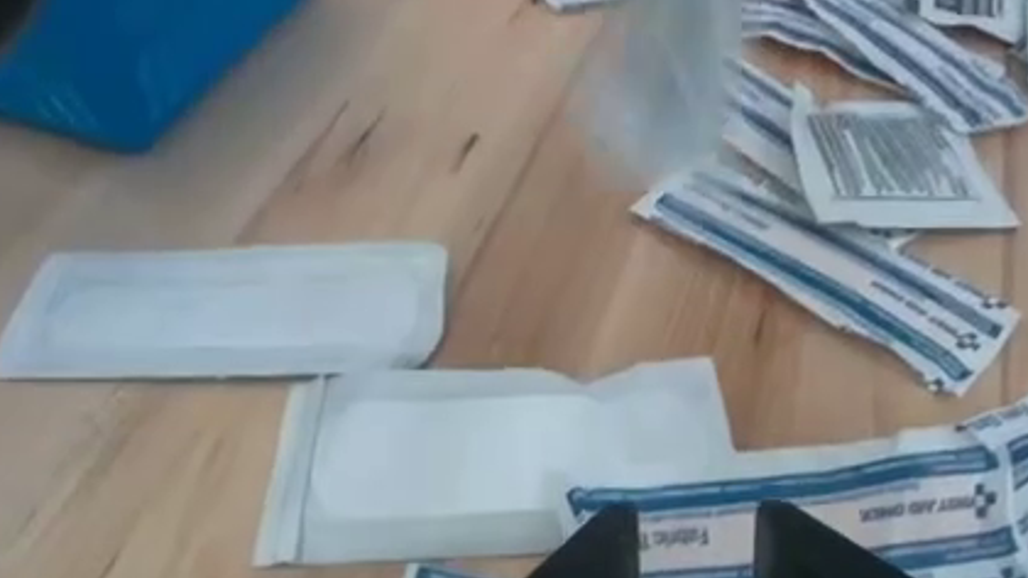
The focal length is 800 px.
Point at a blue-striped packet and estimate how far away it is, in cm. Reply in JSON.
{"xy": [877, 295], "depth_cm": 18.5}
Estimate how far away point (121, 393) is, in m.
0.158
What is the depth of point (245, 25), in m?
0.214
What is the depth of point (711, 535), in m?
0.149
